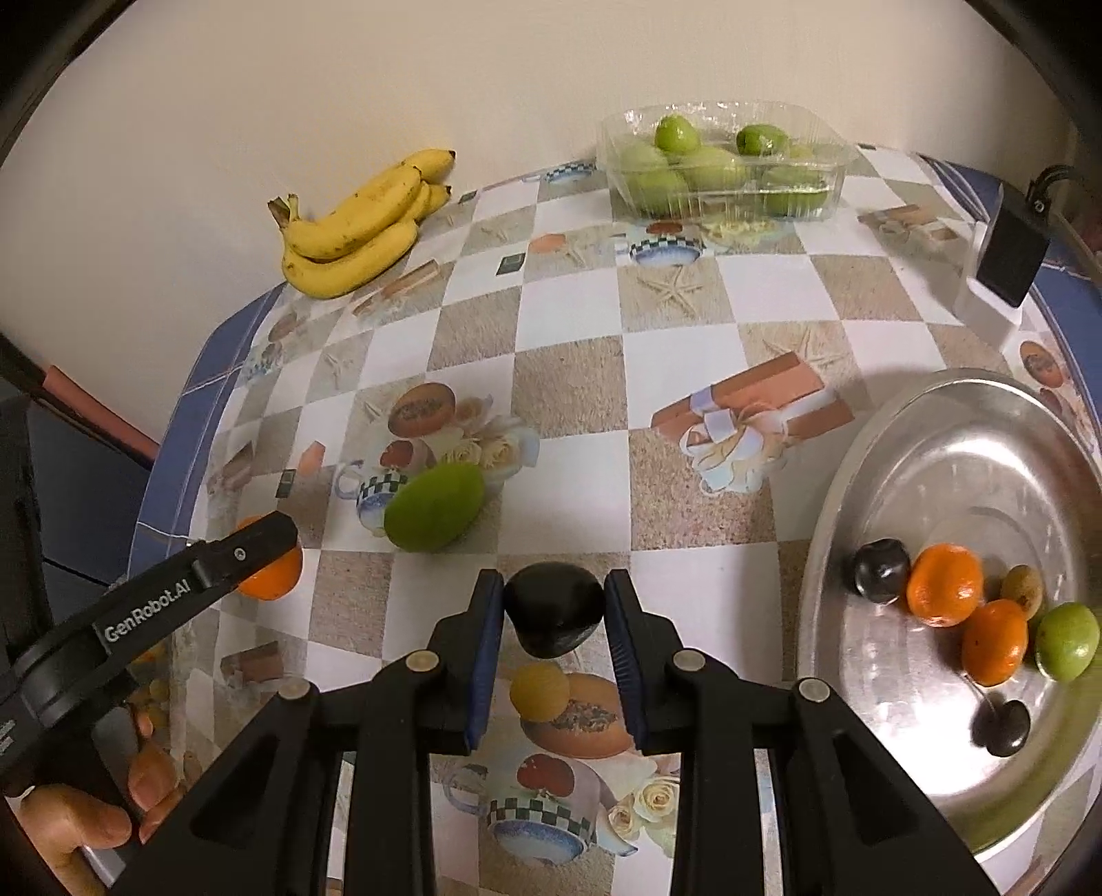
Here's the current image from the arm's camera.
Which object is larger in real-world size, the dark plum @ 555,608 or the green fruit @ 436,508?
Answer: the green fruit
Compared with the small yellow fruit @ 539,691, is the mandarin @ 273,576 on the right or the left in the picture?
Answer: left
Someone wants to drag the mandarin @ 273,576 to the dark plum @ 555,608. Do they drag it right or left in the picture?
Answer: right
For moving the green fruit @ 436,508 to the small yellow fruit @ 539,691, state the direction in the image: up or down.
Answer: down
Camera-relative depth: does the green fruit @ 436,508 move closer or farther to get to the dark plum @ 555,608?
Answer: closer
